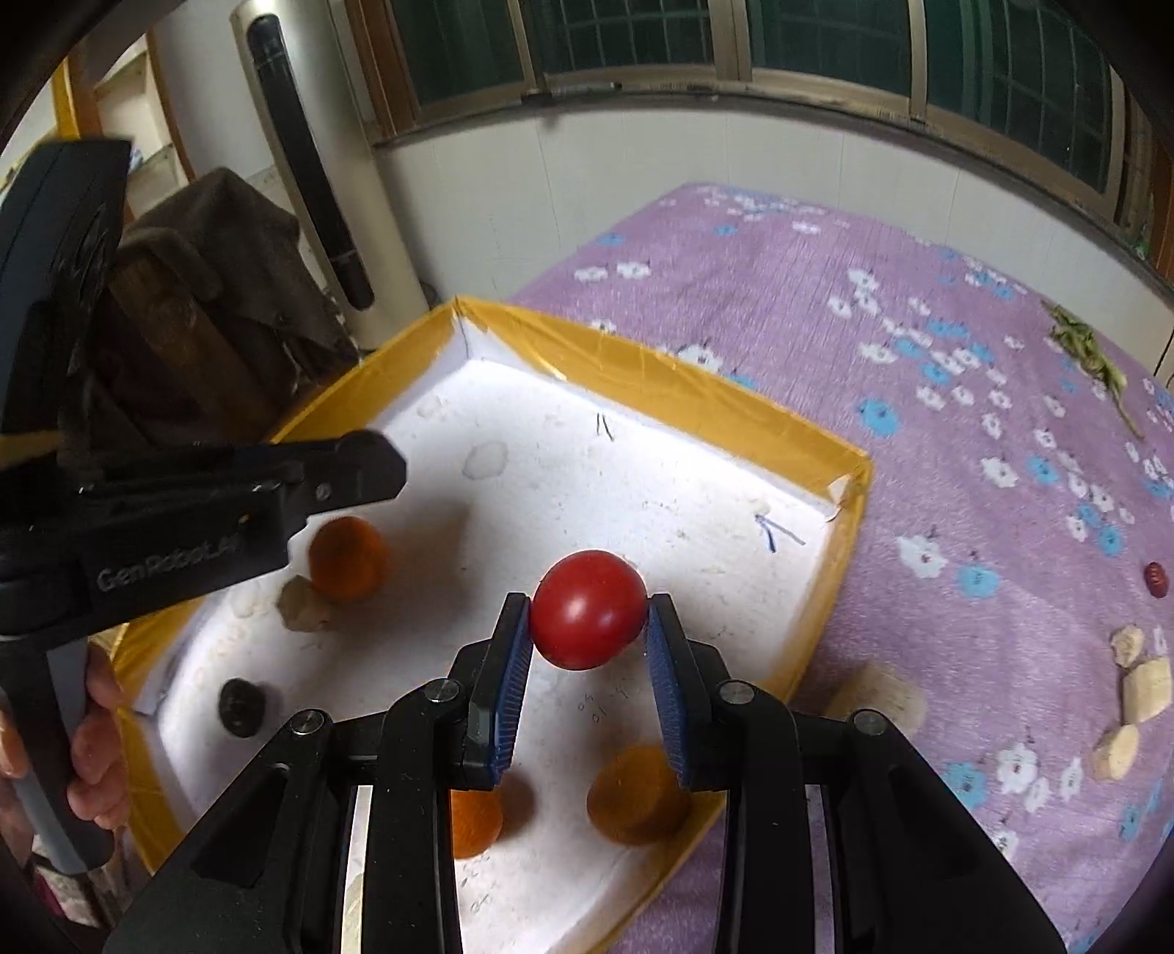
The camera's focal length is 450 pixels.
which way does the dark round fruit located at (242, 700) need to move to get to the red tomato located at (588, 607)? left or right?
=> right
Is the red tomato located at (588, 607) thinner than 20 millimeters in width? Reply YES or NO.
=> NO
